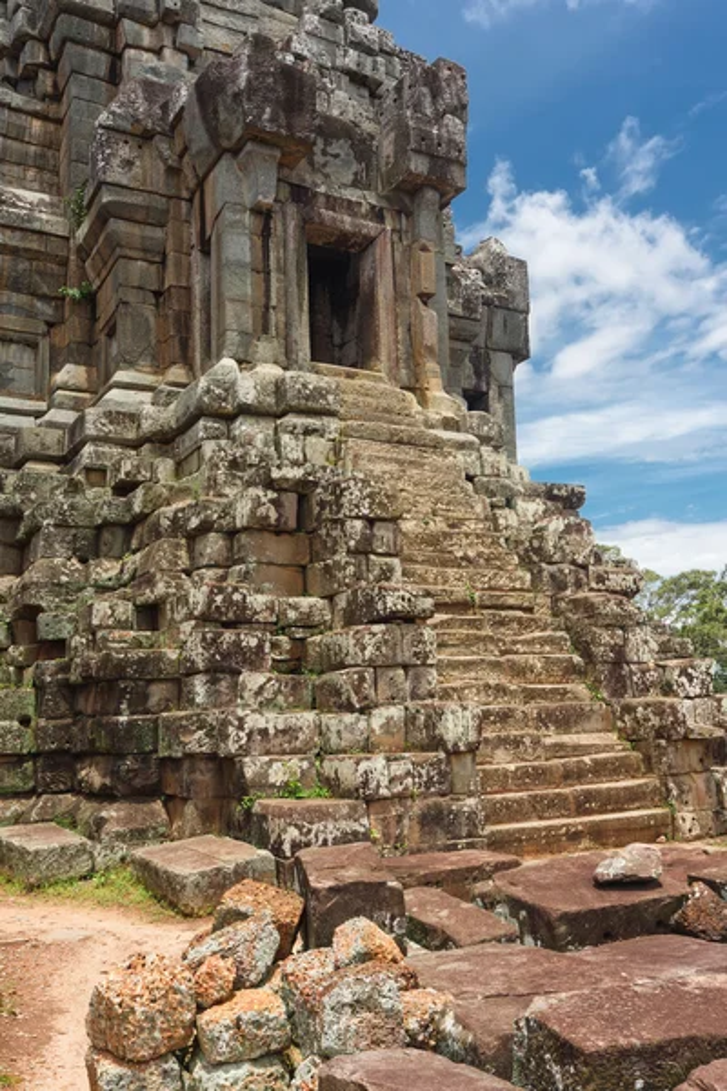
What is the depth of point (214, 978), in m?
3.900
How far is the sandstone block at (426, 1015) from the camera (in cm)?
369.9
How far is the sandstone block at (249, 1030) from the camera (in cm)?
374.6
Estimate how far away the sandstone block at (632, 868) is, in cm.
539.5
